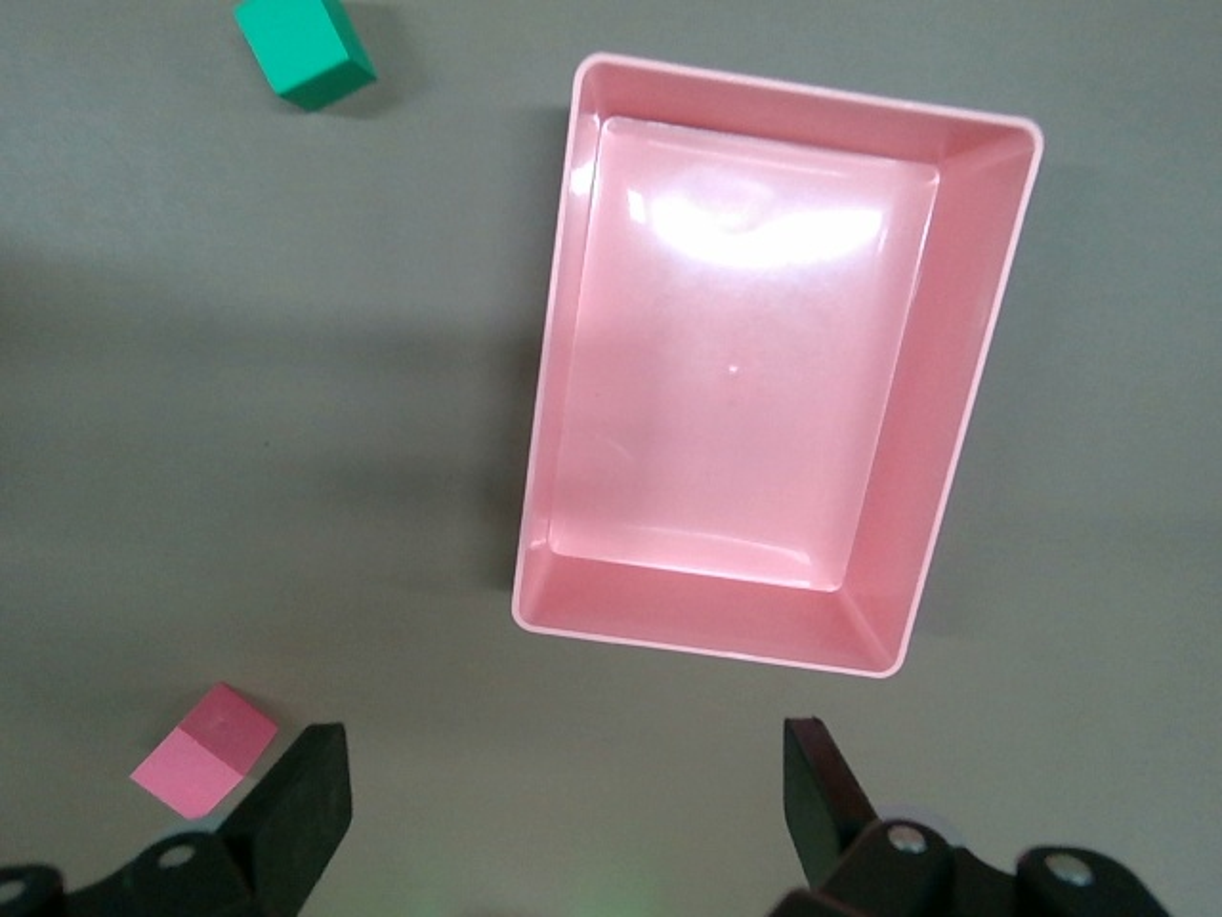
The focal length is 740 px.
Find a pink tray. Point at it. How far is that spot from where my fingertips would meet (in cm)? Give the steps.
Where the fingertips would meet: pixel (566, 730), depth: about 16.4 cm
Pink tray: pixel (783, 256), depth: about 47.9 cm
Ahead = object depth - fingertip depth = 47.9 - 16.4 = 31.5 cm
Right of the fingertips: about 12.0 cm
Down from the fingertips: about -19.2 cm
Total distance = sqrt(ahead^2 + right^2 + down^2) = sqrt(31.5^2 + 12.0^2 + (-19.2)^2) = 38.8 cm
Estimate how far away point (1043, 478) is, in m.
0.52
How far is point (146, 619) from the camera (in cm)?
56.1
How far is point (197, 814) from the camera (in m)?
0.53
